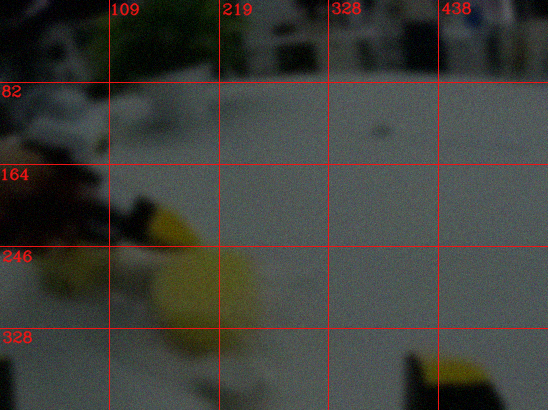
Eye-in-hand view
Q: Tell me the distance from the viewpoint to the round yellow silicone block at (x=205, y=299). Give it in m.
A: 0.223 meters
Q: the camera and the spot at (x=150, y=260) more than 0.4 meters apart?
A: no
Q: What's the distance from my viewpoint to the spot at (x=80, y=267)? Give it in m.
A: 0.302 meters
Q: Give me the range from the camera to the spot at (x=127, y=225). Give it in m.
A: 0.265 meters
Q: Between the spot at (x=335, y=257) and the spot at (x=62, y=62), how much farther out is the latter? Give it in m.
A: 4.007 meters
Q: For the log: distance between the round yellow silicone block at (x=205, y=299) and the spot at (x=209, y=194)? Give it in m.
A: 0.245 meters
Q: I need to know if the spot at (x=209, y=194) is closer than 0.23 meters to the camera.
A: no
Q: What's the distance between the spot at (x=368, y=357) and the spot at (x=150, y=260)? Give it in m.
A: 0.231 meters
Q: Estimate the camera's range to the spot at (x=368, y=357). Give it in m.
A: 0.213 meters
